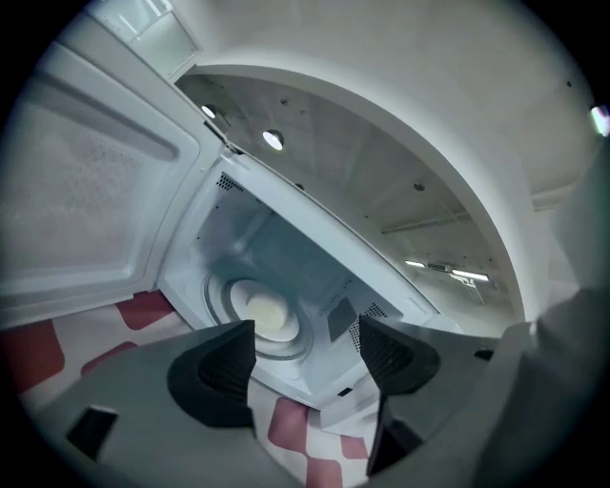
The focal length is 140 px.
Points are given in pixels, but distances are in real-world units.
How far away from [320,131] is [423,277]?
5.944m

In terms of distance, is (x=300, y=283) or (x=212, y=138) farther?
(x=300, y=283)

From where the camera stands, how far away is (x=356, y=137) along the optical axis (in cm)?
251.9

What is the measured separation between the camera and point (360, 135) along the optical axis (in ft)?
7.911

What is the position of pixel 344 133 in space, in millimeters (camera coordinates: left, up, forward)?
(-825, 2481, 2631)

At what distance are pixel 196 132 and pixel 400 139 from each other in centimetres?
147.1

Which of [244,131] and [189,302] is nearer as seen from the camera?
[189,302]

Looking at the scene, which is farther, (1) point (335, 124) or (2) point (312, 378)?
(1) point (335, 124)

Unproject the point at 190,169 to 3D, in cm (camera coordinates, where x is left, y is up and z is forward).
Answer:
(11.9, 7.9, 11.3)

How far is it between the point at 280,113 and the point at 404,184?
3.614 metres

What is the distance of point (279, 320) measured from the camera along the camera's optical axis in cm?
23.8

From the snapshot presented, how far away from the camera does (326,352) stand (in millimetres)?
218

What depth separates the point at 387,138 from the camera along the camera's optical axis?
6.804 feet

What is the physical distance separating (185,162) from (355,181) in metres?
4.541

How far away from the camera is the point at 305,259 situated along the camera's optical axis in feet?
1.320

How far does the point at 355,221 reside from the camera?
5.384 m

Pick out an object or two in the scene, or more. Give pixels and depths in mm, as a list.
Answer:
- plate (268, 313): 236 mm

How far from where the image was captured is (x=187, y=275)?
0.196 meters
